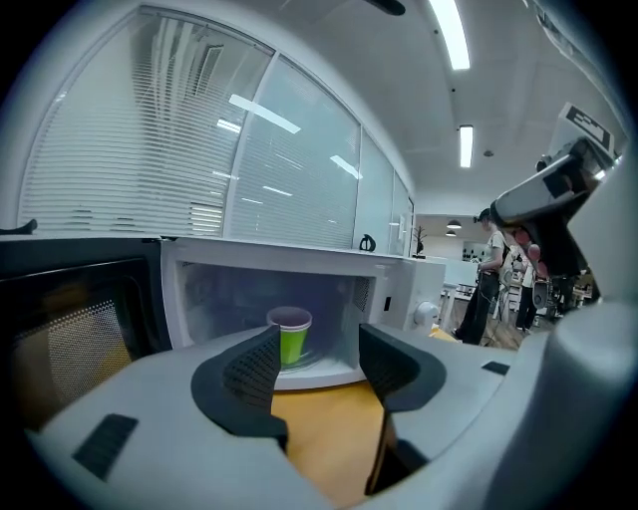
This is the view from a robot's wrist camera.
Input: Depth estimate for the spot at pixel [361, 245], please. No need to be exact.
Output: roughly 154 cm
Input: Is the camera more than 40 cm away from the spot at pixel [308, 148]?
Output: yes
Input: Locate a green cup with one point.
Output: [291, 338]
